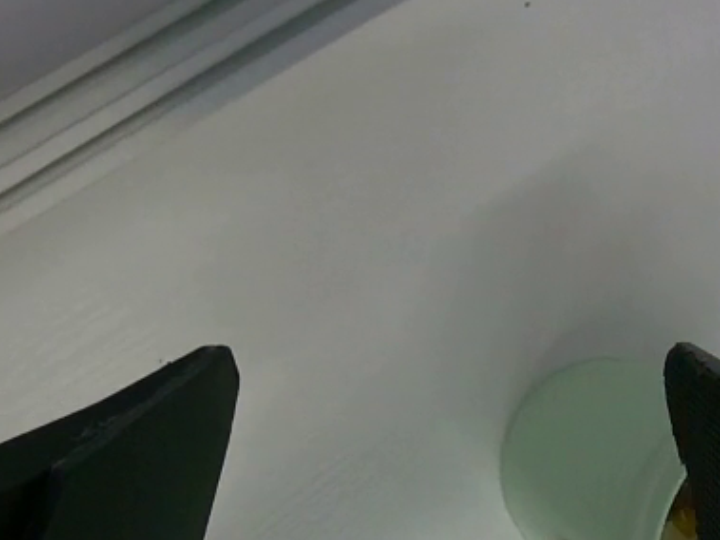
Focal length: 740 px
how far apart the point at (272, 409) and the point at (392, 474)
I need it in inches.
2.5 in
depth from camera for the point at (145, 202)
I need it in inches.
13.7 in
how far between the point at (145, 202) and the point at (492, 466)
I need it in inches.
8.0 in
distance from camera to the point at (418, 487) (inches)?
13.8 in
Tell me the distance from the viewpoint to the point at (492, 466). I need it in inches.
13.9 in
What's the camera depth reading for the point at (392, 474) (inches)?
13.7 in
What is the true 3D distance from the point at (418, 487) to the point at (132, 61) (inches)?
9.9 in
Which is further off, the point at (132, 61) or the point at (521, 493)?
the point at (132, 61)
